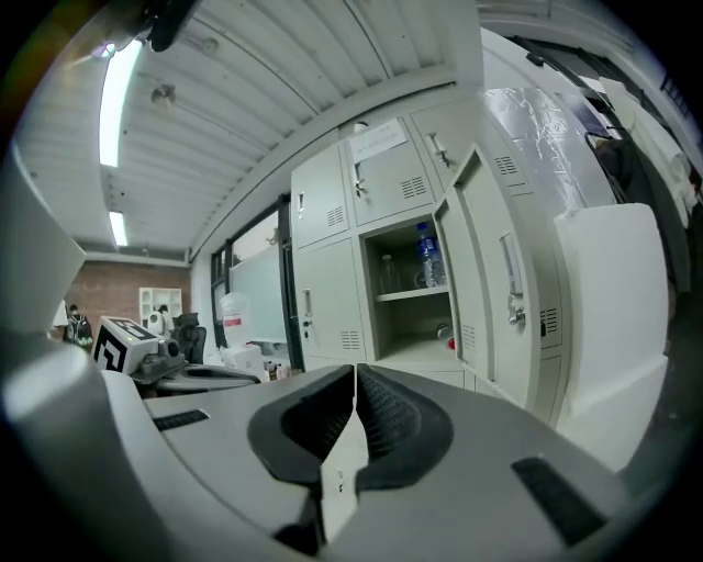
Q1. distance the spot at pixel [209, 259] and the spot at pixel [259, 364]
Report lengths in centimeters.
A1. 323.6 centimeters

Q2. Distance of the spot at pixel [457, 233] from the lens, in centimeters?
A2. 33.6 centimeters

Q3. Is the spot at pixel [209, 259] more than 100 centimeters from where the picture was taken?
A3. yep

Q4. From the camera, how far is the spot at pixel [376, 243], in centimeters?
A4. 64.5 centimeters

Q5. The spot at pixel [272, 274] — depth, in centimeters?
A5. 196.3 centimeters

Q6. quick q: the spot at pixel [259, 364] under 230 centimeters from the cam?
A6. yep

